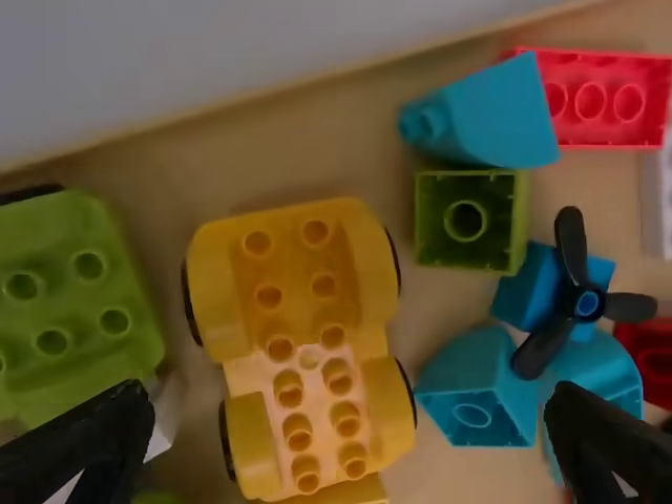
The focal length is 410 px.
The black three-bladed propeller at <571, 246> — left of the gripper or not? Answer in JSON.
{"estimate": false}
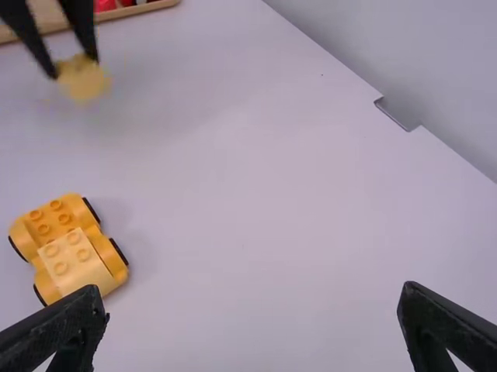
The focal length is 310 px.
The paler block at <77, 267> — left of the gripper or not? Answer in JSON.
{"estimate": true}
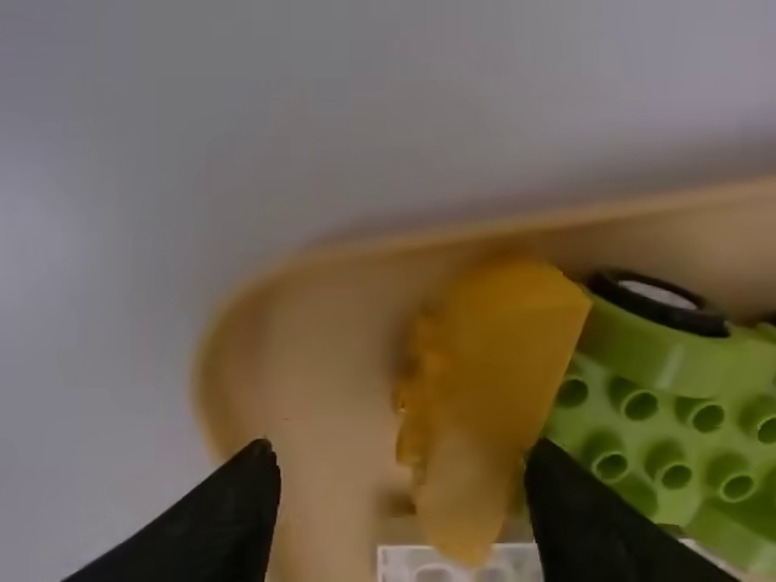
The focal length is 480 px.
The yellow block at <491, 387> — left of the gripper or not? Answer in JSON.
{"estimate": false}
